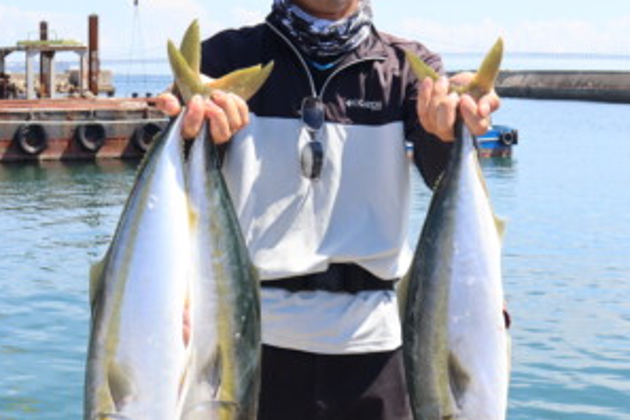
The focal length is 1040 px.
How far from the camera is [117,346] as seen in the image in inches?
102

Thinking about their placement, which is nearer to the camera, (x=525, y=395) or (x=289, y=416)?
(x=289, y=416)

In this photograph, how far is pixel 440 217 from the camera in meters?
2.95

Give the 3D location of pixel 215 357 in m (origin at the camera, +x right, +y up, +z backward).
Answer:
(-0.25, -0.38, -2.67)

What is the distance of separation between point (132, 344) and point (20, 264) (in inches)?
583

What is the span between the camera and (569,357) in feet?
36.7

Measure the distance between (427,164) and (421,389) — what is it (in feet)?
2.35

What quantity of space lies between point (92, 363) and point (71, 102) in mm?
32195

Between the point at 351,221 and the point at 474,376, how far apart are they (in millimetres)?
565

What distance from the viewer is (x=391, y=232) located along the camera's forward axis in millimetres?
3026

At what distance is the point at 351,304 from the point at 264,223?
0.34 meters

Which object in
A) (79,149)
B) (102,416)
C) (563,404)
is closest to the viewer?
(102,416)

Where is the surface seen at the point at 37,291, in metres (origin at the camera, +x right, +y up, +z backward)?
(-3.86, -1.13, -14.53)

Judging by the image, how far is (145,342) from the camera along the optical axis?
2.59 metres

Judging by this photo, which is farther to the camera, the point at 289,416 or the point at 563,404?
the point at 563,404

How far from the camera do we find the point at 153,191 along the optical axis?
279 centimetres

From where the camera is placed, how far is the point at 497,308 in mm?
2831

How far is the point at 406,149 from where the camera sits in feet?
10.2

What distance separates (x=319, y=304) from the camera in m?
2.92

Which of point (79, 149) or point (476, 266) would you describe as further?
point (79, 149)

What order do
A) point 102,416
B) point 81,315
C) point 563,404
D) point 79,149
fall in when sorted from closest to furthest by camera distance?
point 102,416
point 563,404
point 81,315
point 79,149

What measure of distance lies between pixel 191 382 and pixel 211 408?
81 millimetres

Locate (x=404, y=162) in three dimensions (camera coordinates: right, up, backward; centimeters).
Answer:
(26, 14, -308)
